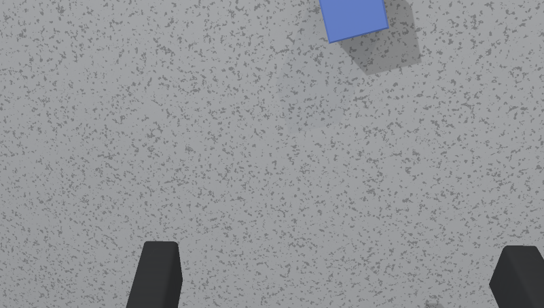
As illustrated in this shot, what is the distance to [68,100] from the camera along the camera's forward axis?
25.0 cm

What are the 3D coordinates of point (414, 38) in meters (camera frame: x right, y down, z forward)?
(0.060, -0.049, 0.215)

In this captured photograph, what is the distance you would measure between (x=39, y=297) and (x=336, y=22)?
23.4 centimetres

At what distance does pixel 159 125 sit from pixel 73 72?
0.05 meters

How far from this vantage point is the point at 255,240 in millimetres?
262

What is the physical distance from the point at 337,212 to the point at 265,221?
37 millimetres

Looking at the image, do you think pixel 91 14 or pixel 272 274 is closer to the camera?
pixel 91 14

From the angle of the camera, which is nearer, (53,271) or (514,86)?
(514,86)

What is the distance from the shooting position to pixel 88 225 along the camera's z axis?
0.28 meters

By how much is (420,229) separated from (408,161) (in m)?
0.04

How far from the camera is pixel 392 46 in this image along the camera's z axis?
8.57 inches

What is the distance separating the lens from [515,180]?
0.23 meters

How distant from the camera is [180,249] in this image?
0.889 feet

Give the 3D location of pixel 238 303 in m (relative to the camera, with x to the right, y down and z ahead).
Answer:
(-0.019, 0.082, 0.277)

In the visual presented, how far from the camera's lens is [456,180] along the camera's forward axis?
0.23 meters

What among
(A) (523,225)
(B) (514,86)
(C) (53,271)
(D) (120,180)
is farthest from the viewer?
(C) (53,271)

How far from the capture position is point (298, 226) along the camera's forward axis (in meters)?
0.26
